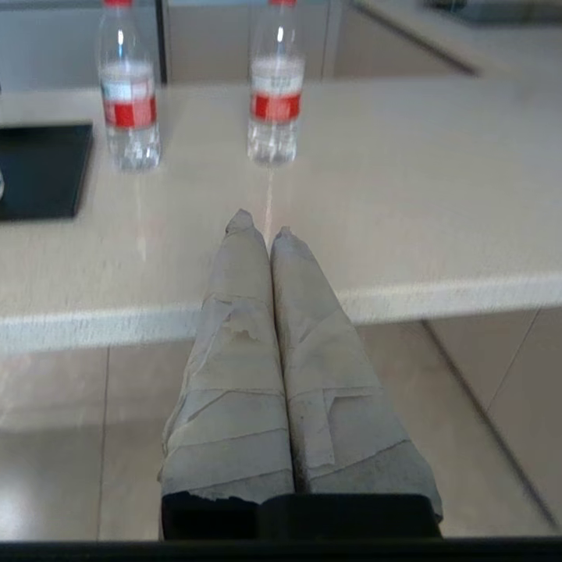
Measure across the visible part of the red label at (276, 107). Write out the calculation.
True span ≈ 5.7 cm
Endpoints: (251, 108), (299, 107)
Span in pixels = √((299 - 251)² + (108 - 107)²) = 48 px
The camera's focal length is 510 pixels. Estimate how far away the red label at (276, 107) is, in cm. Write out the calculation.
Depth = focal length · true span / span in pixels = 510 · 5.7 / 48 = 60.6 cm
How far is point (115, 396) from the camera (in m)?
1.399
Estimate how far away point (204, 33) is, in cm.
195.4
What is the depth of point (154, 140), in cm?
62.3
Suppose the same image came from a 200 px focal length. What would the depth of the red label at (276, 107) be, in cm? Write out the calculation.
Depth = focal length · true span / span in pixels = 200 · 5.7 / 48 = 23.8 cm
